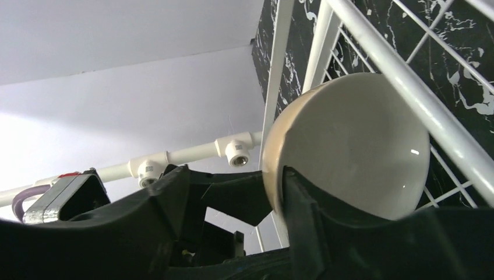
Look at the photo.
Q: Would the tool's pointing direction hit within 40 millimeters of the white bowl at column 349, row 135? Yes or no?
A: no
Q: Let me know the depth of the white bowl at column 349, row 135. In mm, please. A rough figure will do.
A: 184 millimeters
